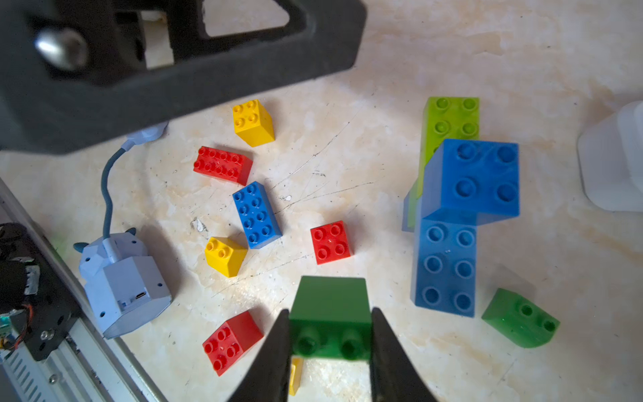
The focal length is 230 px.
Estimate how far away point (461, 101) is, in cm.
14.9
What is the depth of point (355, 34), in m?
0.064
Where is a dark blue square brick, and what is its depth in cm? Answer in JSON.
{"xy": [262, 230], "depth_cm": 23.8}
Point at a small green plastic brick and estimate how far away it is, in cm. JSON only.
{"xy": [512, 314], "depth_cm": 17.6}
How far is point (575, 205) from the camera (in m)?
0.207
